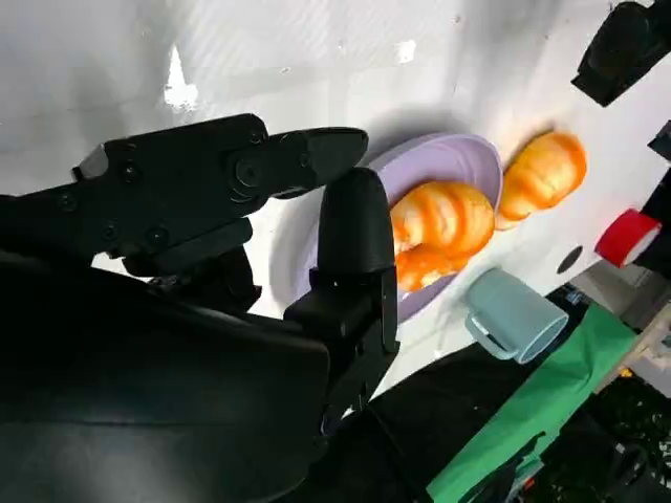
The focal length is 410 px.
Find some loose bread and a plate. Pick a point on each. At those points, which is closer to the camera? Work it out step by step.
Loose bread: pixel (544, 173), depth ~ 34.9 cm
Plate: pixel (467, 157), depth ~ 30.0 cm
Compare the depths: 30.0 < 34.9
Closer to the camera: plate
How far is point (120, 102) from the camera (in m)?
0.167
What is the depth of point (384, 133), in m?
0.261
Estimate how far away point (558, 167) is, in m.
0.347
